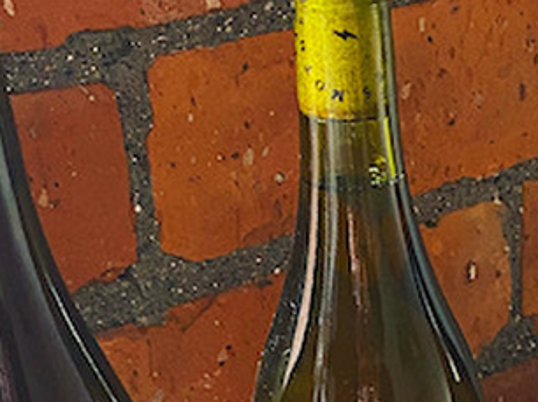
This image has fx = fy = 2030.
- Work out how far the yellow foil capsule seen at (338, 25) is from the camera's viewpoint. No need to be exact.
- 56 cm
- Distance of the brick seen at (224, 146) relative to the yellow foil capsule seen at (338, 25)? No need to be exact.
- 13 cm
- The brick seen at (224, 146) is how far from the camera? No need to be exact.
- 68 cm
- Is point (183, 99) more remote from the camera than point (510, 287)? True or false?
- False
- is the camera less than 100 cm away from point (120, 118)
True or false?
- True
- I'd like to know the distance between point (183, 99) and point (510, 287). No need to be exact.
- 19 cm
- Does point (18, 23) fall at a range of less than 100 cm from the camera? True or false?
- True
